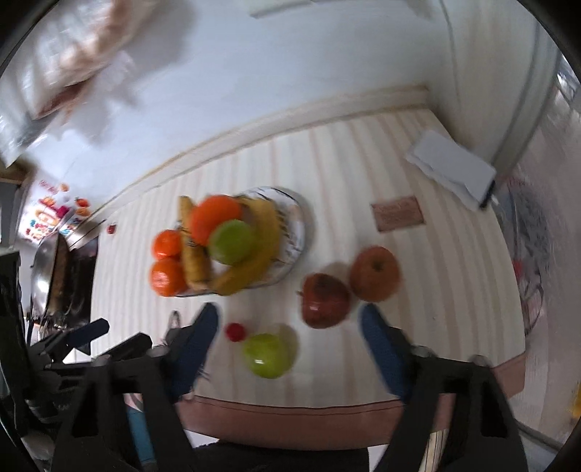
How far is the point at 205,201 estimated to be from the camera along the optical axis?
0.996 ft

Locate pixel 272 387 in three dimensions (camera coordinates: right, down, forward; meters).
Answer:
(-0.022, 0.191, 0.262)

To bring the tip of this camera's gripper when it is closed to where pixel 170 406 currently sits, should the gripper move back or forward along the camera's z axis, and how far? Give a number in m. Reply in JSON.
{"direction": "back", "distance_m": 0.083}

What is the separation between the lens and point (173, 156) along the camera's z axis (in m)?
0.432

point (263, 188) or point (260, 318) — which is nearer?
point (260, 318)

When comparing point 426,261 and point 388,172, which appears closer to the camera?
point 426,261

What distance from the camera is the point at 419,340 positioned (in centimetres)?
22.7

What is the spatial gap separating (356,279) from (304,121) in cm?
31.7

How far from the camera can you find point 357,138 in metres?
0.352

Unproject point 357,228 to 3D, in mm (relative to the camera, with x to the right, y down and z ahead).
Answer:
(94, -25, 302)

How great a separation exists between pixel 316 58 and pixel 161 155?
1.254 feet

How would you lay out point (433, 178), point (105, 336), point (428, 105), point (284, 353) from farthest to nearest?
point (105, 336) → point (428, 105) → point (433, 178) → point (284, 353)

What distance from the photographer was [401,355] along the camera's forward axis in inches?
2.71

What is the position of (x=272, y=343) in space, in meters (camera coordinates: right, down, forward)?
(-0.020, 0.116, 0.251)

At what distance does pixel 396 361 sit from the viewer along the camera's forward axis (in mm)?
68

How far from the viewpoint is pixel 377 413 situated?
209mm

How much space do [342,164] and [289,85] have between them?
17.1 centimetres

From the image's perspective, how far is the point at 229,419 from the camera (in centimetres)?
25.9

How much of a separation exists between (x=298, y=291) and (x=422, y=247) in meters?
0.179

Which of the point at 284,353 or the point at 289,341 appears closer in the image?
the point at 284,353

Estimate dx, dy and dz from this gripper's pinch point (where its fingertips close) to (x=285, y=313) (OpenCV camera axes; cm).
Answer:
(-0.6, 5.4, 16.4)

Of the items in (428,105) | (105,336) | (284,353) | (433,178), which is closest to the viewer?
(284,353)

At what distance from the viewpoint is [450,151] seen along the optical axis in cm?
27.0

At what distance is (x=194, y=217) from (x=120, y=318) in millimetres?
352

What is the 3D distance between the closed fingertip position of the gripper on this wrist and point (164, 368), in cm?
8.0

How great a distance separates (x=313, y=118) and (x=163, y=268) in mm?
374

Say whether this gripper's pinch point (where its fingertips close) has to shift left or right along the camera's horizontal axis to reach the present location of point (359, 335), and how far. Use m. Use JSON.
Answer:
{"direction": "right", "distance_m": 0.087}
